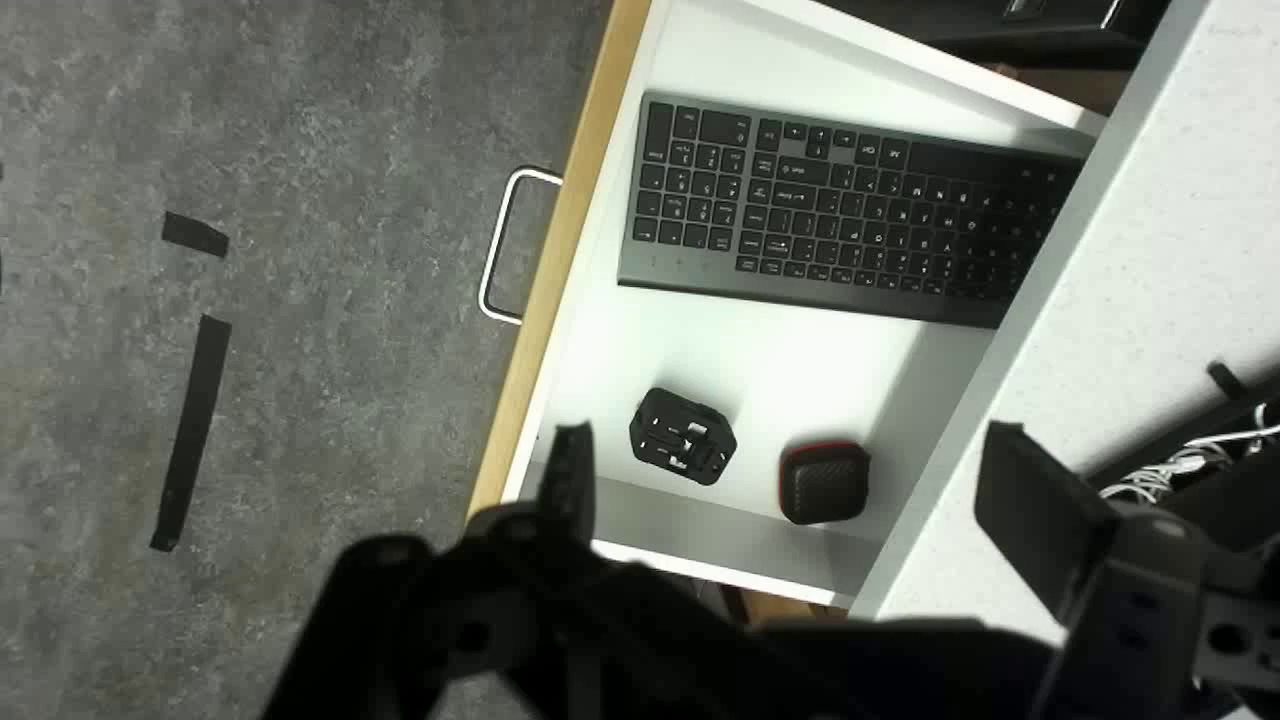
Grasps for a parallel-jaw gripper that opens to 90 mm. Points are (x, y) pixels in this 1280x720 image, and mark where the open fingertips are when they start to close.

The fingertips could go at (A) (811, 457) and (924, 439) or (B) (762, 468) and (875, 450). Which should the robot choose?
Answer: B

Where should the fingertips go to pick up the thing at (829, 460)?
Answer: [[763, 475], [874, 461]]

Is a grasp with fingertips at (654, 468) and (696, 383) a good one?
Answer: Yes

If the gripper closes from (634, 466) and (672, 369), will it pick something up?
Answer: Yes

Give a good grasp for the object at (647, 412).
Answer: [[621, 432], [738, 431]]

